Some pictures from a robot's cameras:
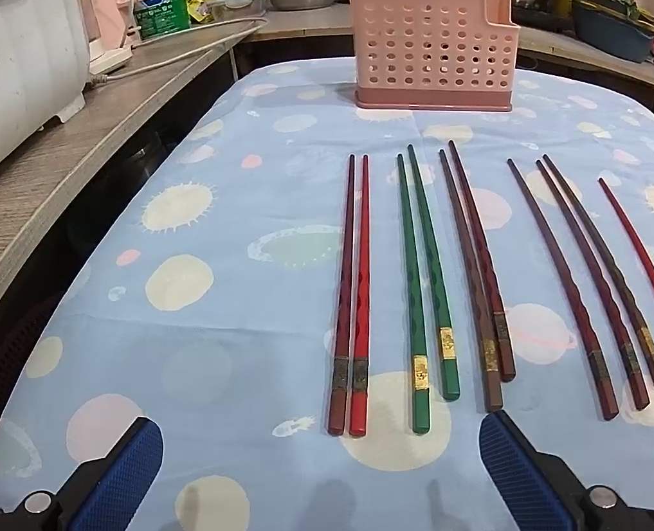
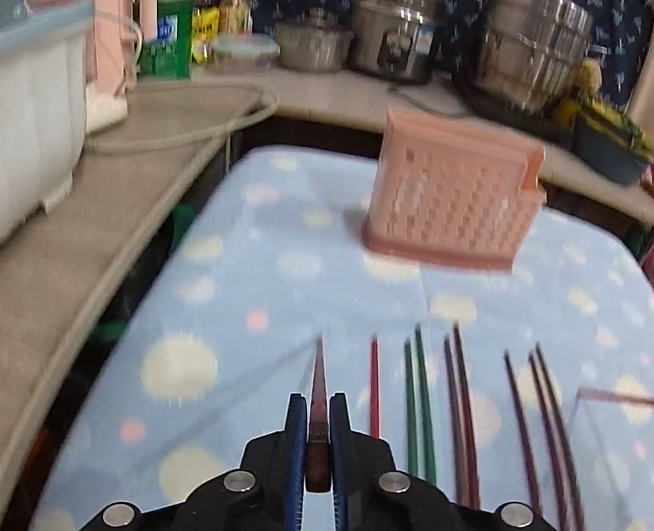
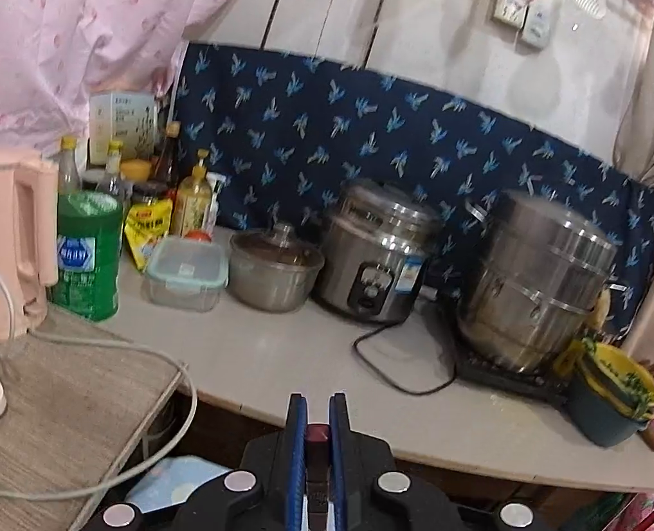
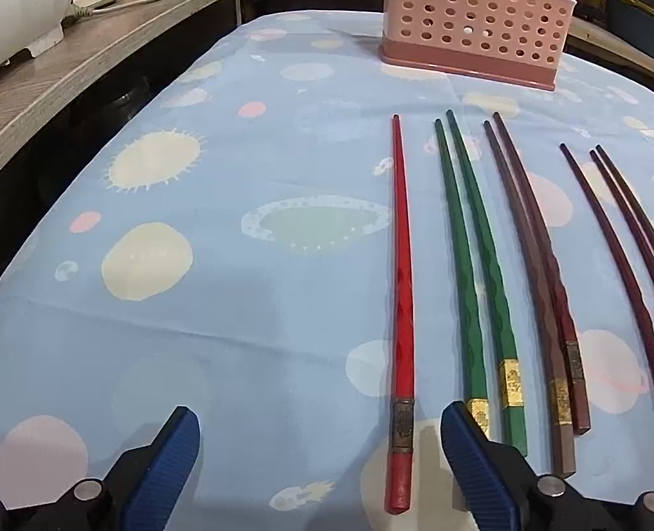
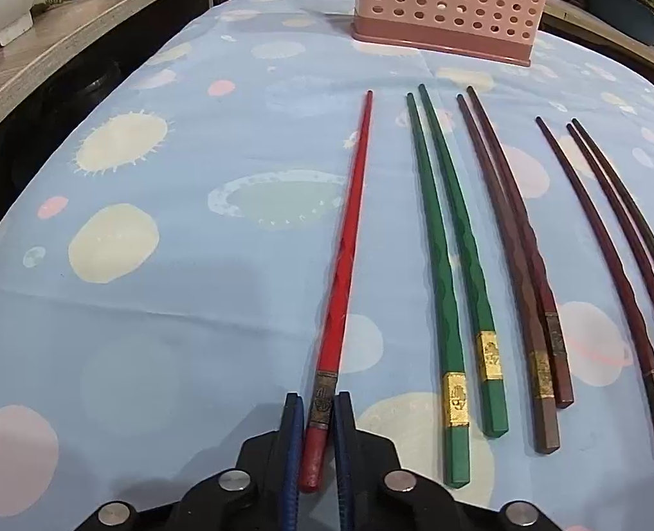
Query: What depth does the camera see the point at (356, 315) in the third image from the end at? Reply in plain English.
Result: The distance between the lens and the point at (356, 315) in the third image from the end is 784 millimeters.
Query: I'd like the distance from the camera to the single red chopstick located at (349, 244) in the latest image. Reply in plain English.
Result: From where the picture was taken, the single red chopstick located at (349, 244) in the latest image is about 166 millimeters away.
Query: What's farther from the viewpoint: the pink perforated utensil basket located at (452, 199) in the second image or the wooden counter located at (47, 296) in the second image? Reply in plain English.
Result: Looking at the pink perforated utensil basket located at (452, 199) in the second image and the wooden counter located at (47, 296) in the second image, the one further back is the pink perforated utensil basket.
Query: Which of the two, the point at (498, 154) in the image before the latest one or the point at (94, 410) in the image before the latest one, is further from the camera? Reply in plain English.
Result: Between the point at (94, 410) in the image before the latest one and the point at (498, 154) in the image before the latest one, the one that lies farther from the camera is the point at (498, 154) in the image before the latest one.
